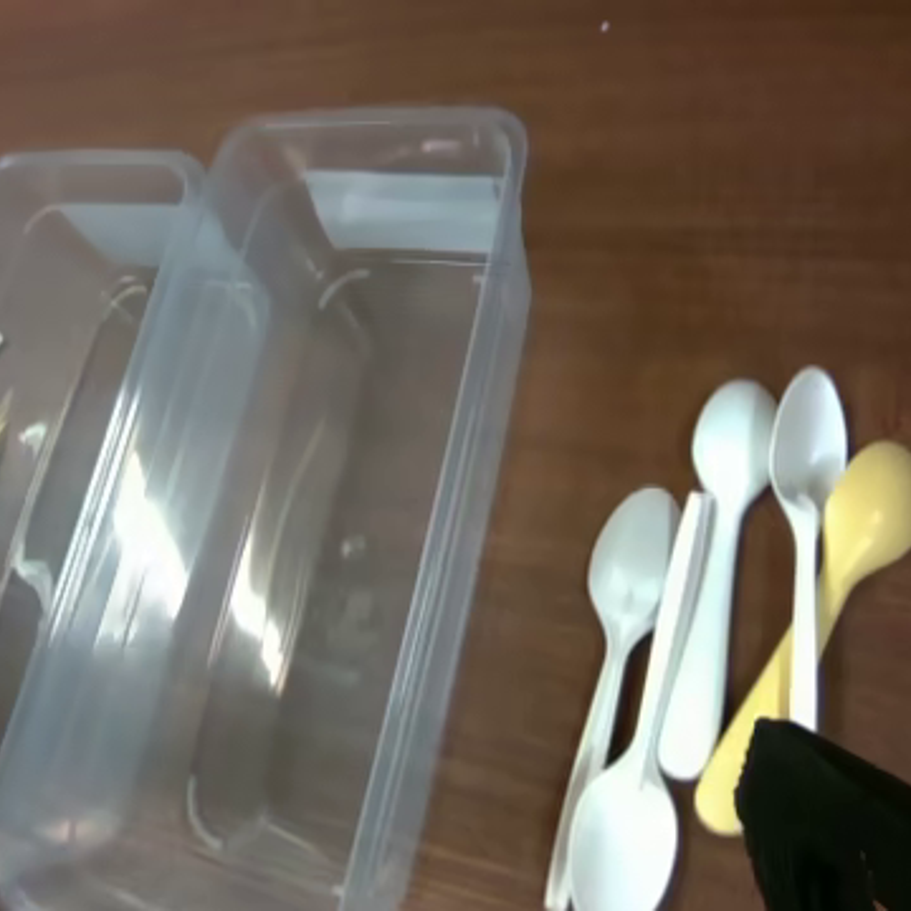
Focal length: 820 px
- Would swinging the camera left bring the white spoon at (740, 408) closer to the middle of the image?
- No.
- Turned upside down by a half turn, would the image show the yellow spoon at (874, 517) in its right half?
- No.
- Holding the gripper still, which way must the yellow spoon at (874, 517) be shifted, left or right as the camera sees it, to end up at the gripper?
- Left.
